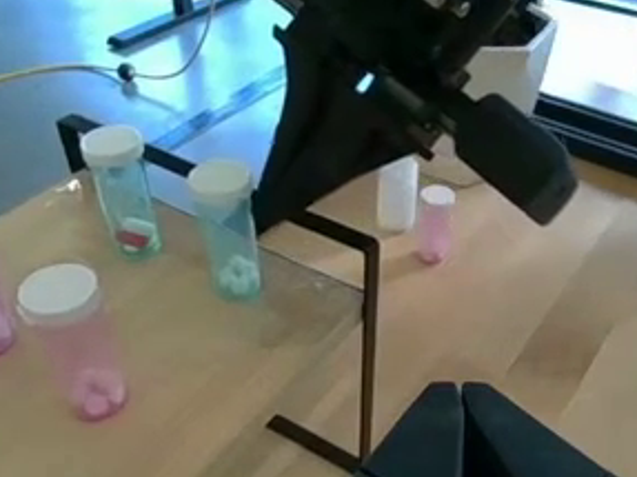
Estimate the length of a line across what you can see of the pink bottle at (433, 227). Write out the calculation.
Physical size ≈ 6.8 cm
Opposite edges: (430, 265), (438, 185)
Size in pixels = √((438 − 430)² + (265 − 185)²) = 80 px
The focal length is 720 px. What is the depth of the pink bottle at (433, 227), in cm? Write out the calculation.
Depth = focal length × physical size ÷ size in pixels = 720 × 6.8 ÷ 80 = 61.2 cm
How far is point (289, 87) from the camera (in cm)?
29.8
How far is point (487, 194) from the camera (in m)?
0.680
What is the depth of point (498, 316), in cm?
55.5
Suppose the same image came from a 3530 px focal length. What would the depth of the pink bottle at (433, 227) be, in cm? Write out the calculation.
Depth = focal length × physical size ÷ size in pixels = 3530 × 6.8 ÷ 80 = 300.1 cm
